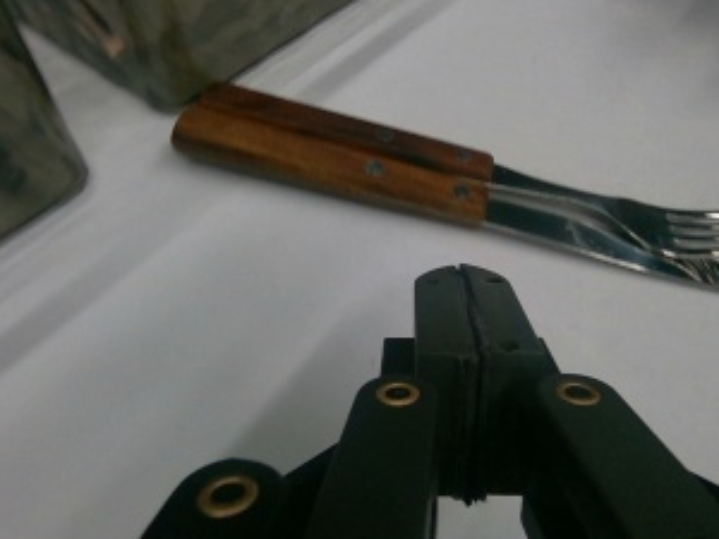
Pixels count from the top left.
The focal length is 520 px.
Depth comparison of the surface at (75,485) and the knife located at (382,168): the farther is the knife located at (382,168).
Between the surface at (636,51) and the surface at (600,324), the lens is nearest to the surface at (600,324).
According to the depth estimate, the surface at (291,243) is 160 mm from the camera.
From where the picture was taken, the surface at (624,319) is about 154 mm away.
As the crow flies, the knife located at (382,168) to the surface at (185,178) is 62 mm.
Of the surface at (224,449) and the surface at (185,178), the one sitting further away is the surface at (185,178).
